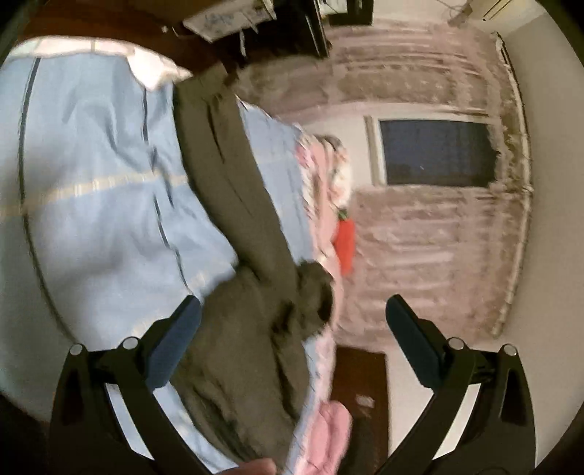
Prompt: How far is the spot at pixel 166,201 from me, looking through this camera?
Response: Around 0.7 feet.

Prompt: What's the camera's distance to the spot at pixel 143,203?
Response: Looks like 0.6 feet.

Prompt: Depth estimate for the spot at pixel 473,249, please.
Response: Maybe 4.8 feet.

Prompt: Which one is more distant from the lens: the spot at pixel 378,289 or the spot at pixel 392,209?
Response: It would be the spot at pixel 378,289.

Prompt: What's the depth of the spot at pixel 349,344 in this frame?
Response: It's 6.7 feet away.

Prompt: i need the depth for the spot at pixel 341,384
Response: That's 5.5 feet.

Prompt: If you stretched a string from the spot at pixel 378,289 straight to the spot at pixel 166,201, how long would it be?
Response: About 6.2 feet apart.

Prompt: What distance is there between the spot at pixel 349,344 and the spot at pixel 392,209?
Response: About 4.6 feet.

